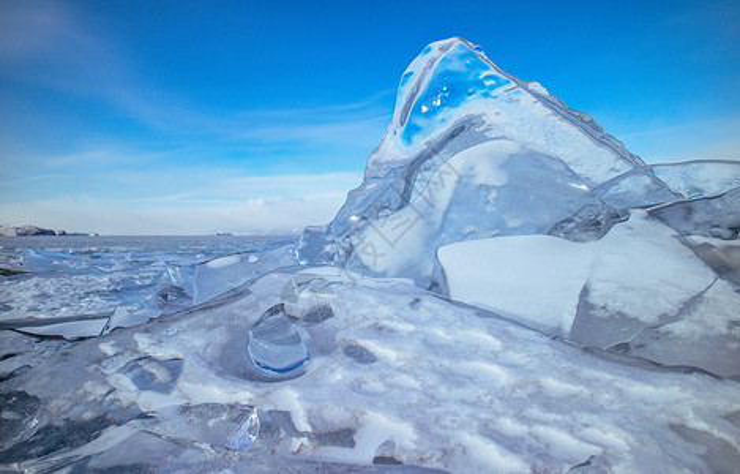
The clear ice fragment seen at <589, 223> is at a depth of 1096 millimeters.
Looking through the camera, the surface at <690, 334> is about 812 millimeters away.
Relative to the camera, the ice chunk seen at <448, 190> sits at a depth of 1275 millimeters.
